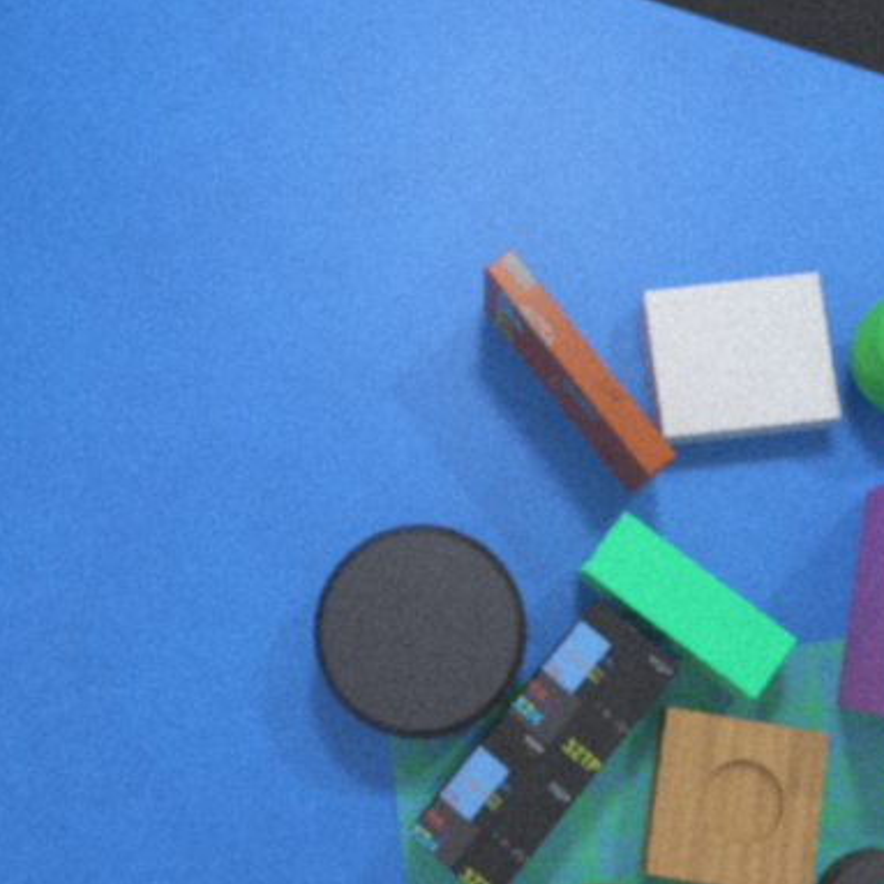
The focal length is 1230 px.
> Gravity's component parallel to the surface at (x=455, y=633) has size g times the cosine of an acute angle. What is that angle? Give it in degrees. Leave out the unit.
90
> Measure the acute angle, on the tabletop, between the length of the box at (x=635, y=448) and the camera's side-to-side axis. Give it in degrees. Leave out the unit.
53
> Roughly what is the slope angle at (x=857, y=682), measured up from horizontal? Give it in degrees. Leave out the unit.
90
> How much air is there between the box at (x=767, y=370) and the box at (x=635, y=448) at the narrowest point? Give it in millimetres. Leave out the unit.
9
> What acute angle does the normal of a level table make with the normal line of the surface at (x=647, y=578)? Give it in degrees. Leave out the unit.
0
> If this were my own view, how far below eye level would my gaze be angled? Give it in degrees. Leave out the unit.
80
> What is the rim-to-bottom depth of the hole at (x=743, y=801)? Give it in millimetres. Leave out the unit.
4
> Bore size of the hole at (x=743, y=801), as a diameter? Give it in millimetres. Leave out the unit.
33
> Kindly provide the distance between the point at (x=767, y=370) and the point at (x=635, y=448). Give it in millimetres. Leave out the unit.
81
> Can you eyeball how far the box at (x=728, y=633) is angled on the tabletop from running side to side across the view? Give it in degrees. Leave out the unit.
38
